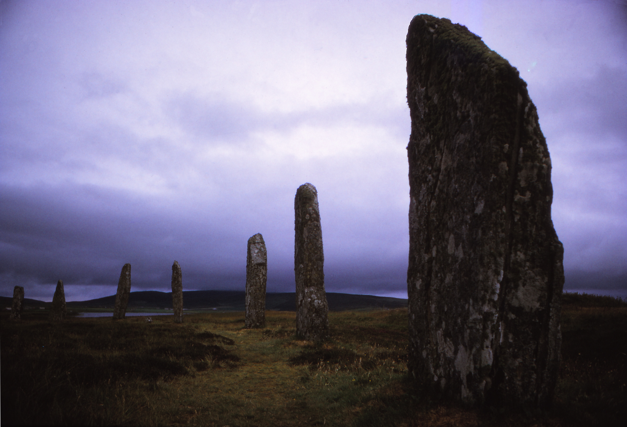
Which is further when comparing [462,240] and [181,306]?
[181,306]

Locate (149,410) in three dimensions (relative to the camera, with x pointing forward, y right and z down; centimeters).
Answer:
(445, -224, 268)

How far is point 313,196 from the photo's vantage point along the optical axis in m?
13.1

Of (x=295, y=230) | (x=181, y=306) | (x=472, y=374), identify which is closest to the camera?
(x=472, y=374)

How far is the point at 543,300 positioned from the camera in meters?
3.90

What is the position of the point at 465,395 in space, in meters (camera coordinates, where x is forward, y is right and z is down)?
(4.12, 1.92, 2.30)

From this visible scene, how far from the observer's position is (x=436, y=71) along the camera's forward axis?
5.39 meters

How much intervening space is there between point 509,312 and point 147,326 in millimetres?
15870

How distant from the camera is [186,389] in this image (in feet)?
19.6

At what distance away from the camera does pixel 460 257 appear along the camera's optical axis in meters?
4.41

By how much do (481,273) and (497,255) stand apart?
0.29 metres

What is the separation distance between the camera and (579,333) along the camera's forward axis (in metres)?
8.88

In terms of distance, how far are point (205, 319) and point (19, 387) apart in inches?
971

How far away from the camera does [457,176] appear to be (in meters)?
4.62

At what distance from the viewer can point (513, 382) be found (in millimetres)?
3904

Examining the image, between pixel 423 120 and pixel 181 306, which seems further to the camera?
pixel 181 306

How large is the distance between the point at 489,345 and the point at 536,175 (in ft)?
7.06

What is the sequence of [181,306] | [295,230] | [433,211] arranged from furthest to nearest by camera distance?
[181,306] > [295,230] > [433,211]

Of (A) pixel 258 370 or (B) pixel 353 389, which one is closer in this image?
(B) pixel 353 389

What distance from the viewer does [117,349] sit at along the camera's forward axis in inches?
322

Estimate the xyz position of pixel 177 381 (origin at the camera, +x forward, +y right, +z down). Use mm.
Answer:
(6406, -2674, 3290)

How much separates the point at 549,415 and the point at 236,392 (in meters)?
4.86

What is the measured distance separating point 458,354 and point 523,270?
1.37 metres
